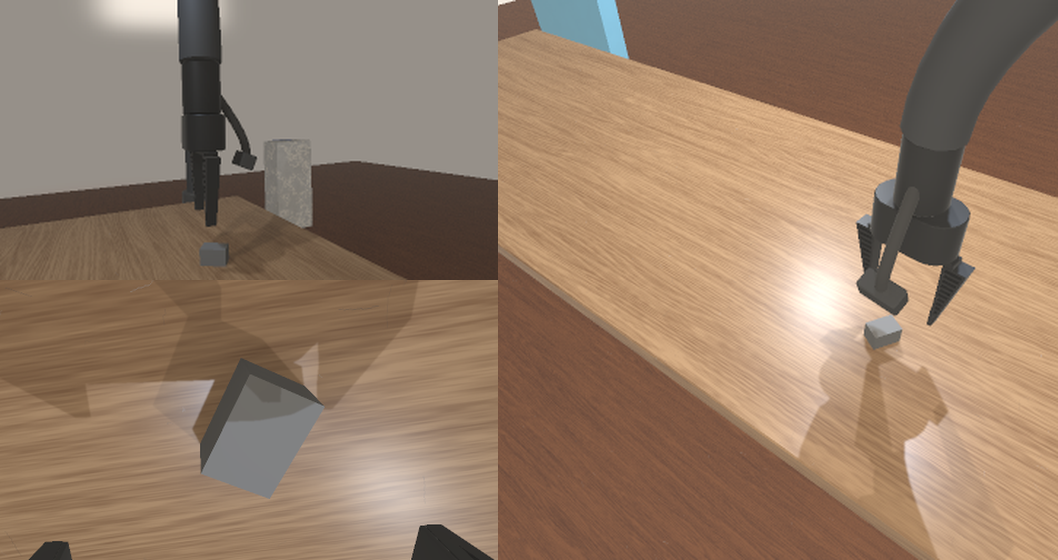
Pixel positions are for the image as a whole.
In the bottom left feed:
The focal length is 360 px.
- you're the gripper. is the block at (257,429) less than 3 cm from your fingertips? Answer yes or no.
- No
